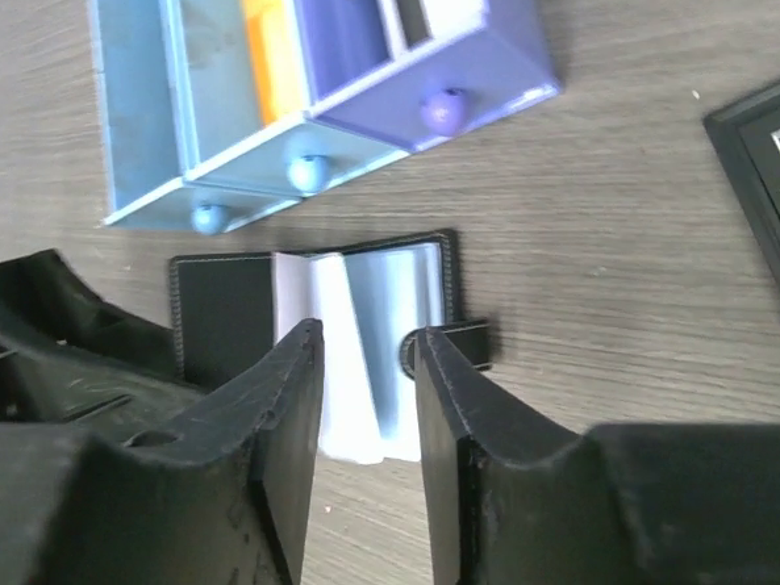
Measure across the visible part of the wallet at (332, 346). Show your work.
Physical size ≈ 10.3 cm
Endpoints: (323, 250), (344, 459)
Size in the image = √((344 - 323)² + (459 - 250)²) = 210 px
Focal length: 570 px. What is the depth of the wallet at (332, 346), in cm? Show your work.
Distance from the camera = focal length · physical size / size in the image = 570 · 10.3 / 210 = 28.0 cm
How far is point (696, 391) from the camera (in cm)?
20.2
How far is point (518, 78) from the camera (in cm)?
21.6
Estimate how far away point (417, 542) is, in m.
0.271
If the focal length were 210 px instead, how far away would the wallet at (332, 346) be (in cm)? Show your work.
Distance from the camera = focal length · physical size / size in the image = 210 · 10.3 / 210 = 10.3 cm
